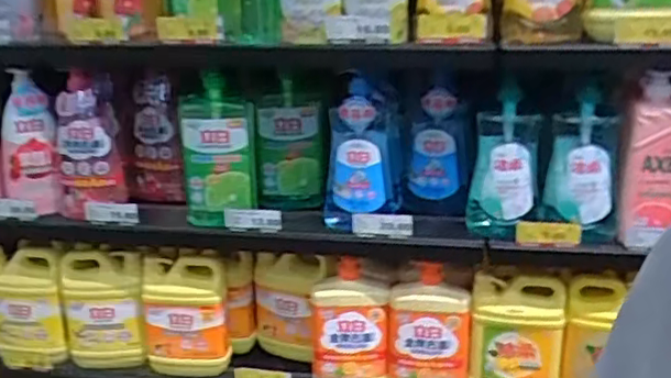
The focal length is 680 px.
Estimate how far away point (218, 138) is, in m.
1.062
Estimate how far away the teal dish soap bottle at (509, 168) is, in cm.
104.9
